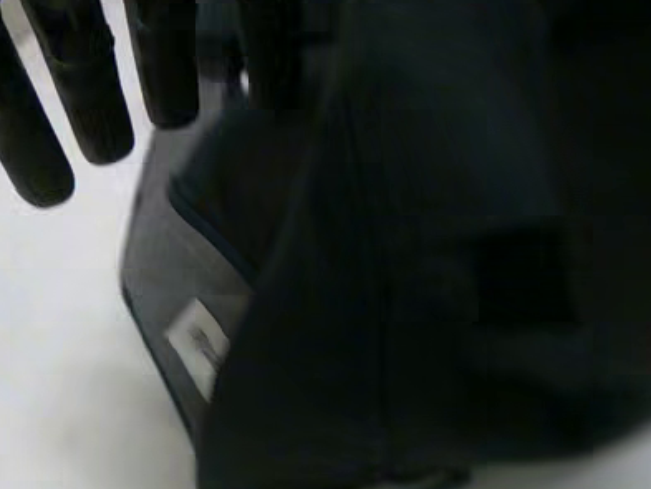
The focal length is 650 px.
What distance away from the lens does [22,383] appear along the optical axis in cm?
24.5

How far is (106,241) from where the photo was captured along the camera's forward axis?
0.969ft

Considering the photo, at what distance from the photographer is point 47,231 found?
0.332 m

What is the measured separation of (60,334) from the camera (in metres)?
0.258

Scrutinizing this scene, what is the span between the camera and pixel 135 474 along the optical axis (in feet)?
0.617

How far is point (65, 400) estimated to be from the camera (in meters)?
0.226

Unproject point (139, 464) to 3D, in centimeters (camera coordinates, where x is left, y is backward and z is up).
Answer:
(5.7, -19.0, -6.7)

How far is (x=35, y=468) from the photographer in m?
0.207

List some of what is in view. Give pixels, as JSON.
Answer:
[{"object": "small white label", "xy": [196, 342]}, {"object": "cloth", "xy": [458, 229]}]

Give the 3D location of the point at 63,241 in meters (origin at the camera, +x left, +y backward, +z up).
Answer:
(0.130, -0.315, 0.002)

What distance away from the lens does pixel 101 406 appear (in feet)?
0.707
